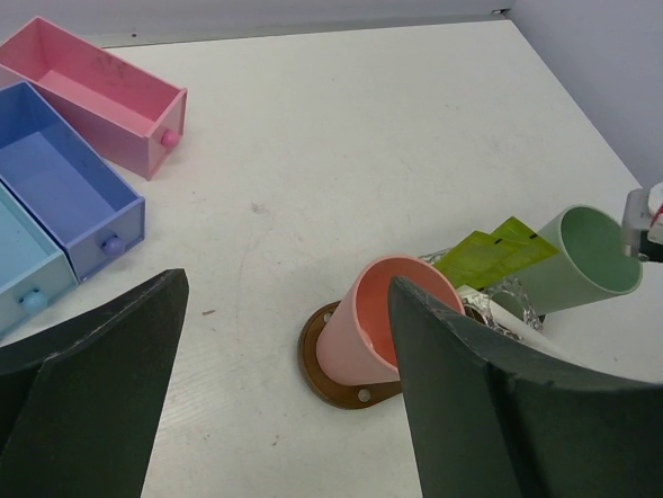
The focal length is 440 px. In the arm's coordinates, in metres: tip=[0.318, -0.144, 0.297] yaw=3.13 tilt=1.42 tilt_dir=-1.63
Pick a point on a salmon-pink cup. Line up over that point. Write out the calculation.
Salmon-pink cup: pixel (356, 352)
Spot straight below the gripper: (207, 408)
Error right in the picture ≈ 0.087 m
Error up in the picture ≈ 0.023 m
Picture right, in the arm's axes = (cos(yaw), sin(yaw)) = (cos(3.13), sin(3.13)) = (-1.000, 0.012)
Picture up, in the arm's axes = (-sin(yaw), cos(yaw)) = (-0.012, -1.000)
Move = error right * picture right + error up * picture up = 0.087 * (-1.000, 0.012) + 0.023 * (-0.012, -1.000) = (-0.087, -0.022) m
New position = tip + move = (0.318, -0.144) + (-0.087, -0.022) = (0.231, -0.166) m
Distance to move = sqrt((-0.087)^2 + (-0.022)^2) = 0.090 m
Lined up already (within 0.02 m)? 0.090 >= 0.02, so no
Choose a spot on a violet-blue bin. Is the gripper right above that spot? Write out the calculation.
Violet-blue bin: pixel (41, 159)
Spot straight below the gripper: (207, 408)
Error right in the picture ≈ -0.195 m
Error up in the picture ≈ 0.222 m
Picture right, in the arm's axes = (cos(yaw), sin(yaw)) = (cos(3.13), sin(3.13)) = (-1.000, 0.012)
Picture up, in the arm's axes = (-sin(yaw), cos(yaw)) = (-0.012, -1.000)
Move = error right * picture right + error up * picture up = -0.195 * (-1.000, 0.012) + 0.222 * (-0.012, -1.000) = (0.192, -0.224) m
New position = tip + move = (0.318, -0.144) + (0.192, -0.224) = (0.510, -0.368) m
Distance to move = sqrt(0.192^2 + (-0.224)^2) = 0.295 m
Lined up (within 0.02 m)? 0.295 >= 0.02, so no
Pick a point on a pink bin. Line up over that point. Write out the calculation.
Pink bin: pixel (128, 114)
Spot straight below the gripper: (207, 408)
Error right in the picture ≈ -0.124 m
Error up in the picture ≈ 0.296 m
Picture right, in the arm's axes = (cos(yaw), sin(yaw)) = (cos(3.13), sin(3.13)) = (-1.000, 0.012)
Picture up, in the arm's axes = (-sin(yaw), cos(yaw)) = (-0.012, -1.000)
Move = error right * picture right + error up * picture up = -0.124 * (-1.000, 0.012) + 0.296 * (-0.012, -1.000) = (0.120, -0.297) m
New position = tip + move = (0.318, -0.144) + (0.120, -0.297) = (0.438, -0.441) m
Distance to move = sqrt(0.120^2 + (-0.297)^2) = 0.320 m
Lined up already (within 0.02 m)? 0.320 >= 0.02, so no
